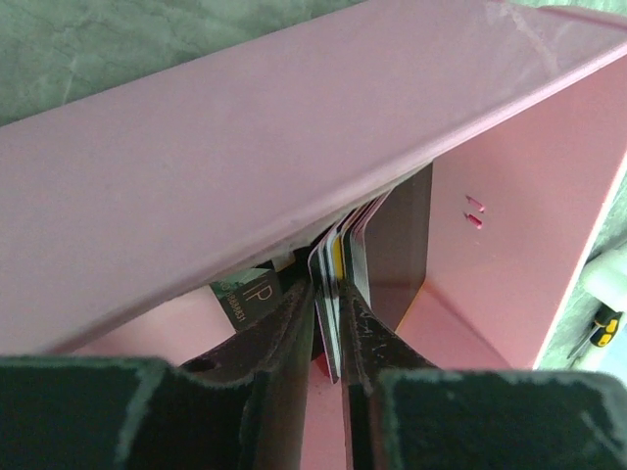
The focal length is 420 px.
Operator: For this image, determine the depth of point (330, 116). I need it in millimeters.
Robot: 74 mm
Operator: Could you check which is nearer to the camera, point (316, 387) or point (92, 139)?
Robot: point (92, 139)
Operator: Depth of point (408, 125) from the viewer (millimeters)?
Robot: 68 mm
Operator: What is the true 3D distance from point (92, 139) to point (501, 249) (millimeters)?
Robot: 133 mm
